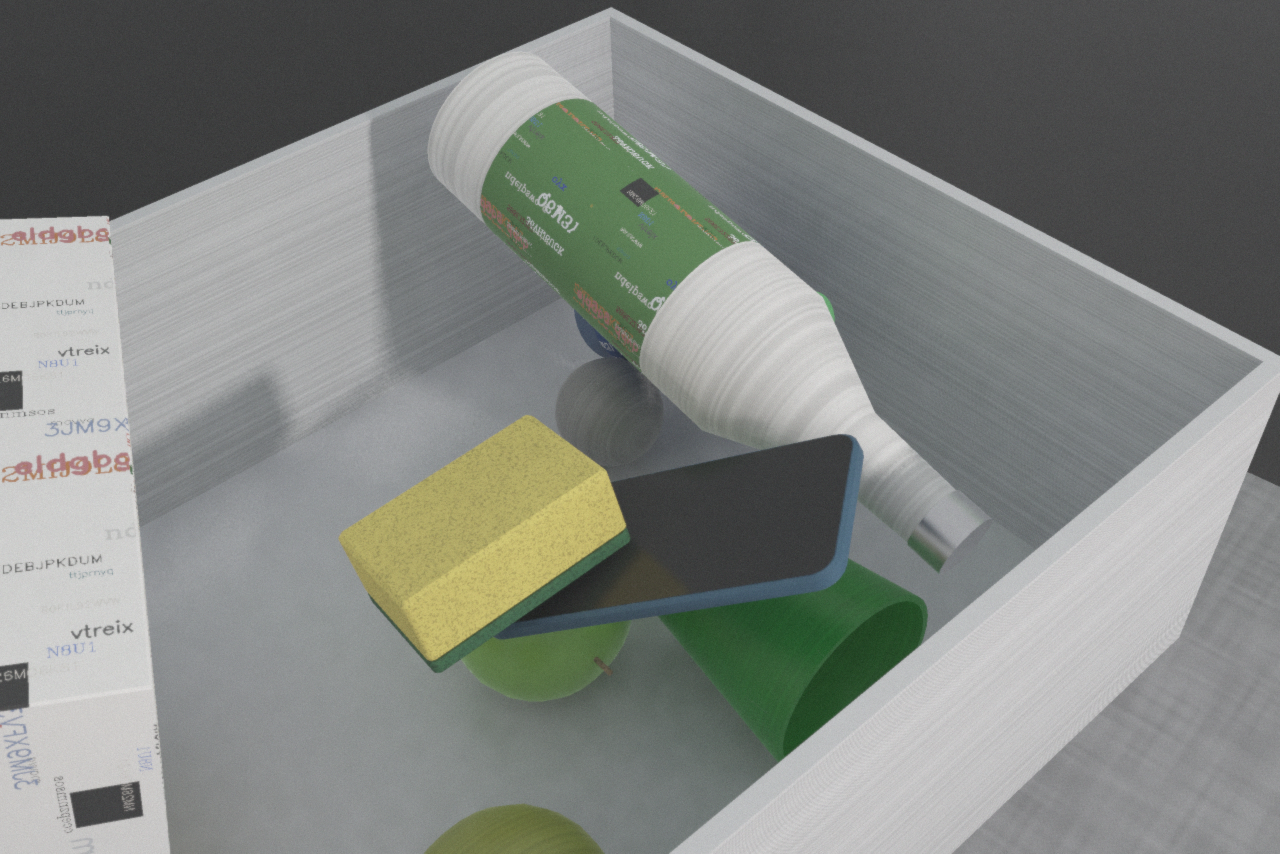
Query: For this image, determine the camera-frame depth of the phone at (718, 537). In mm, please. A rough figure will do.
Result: about 501 millimetres
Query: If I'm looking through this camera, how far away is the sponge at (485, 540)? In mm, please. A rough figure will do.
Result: about 489 millimetres
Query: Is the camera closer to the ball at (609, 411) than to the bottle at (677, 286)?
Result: no
